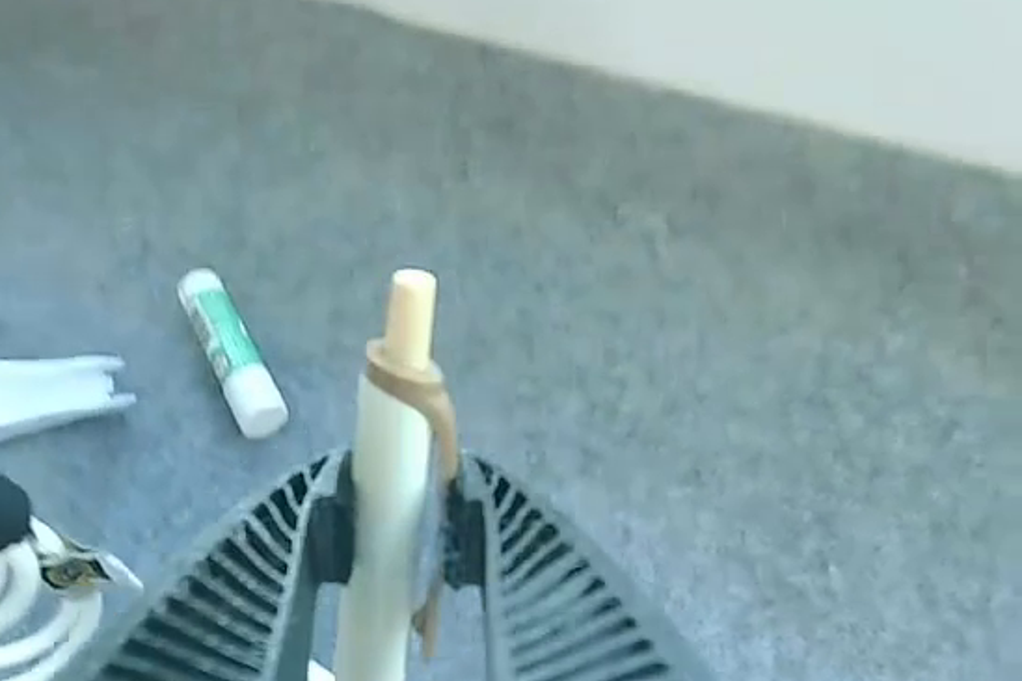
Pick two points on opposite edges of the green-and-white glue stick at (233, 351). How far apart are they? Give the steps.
Actual span ≈ 1.9 cm
Edge pixels: (211, 362), (252, 342)
Span in the image = √((252 - 211)² + (362 - 342)²) = 46 px
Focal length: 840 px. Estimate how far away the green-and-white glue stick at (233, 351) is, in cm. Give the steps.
Depth = focal length × actual span / span in the image = 840 × 1.9 / 46 = 34.7 cm
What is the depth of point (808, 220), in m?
0.402
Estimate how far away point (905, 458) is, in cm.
32.2
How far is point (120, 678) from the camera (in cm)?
8.4
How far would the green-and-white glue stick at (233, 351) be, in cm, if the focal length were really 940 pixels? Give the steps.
Depth = focal length × actual span / span in the image = 940 × 1.9 / 46 = 38.8 cm
